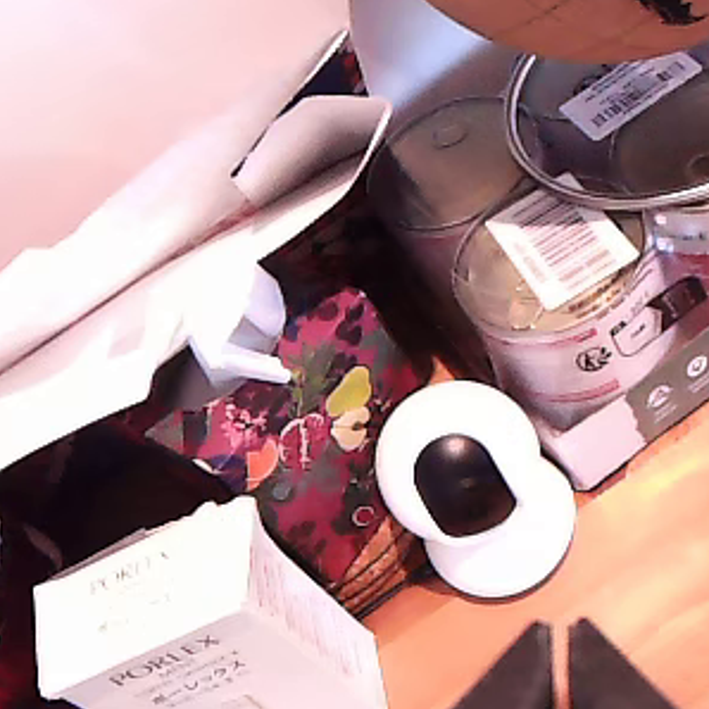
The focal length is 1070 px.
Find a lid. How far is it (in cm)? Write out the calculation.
Position in the image: (446, 170)
Opposite edges: (369, 186), (504, 150)
Apparent size = √((504 − 369)² + (186 − 150)²) = 140 px
True size ≈ 8.5 cm
Depth = focal length × true size ÷ apparent size = 1070 × 8.5 ÷ 140 = 65.0 cm
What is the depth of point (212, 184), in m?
0.482
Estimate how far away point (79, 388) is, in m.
0.381
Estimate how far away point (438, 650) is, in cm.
58.4
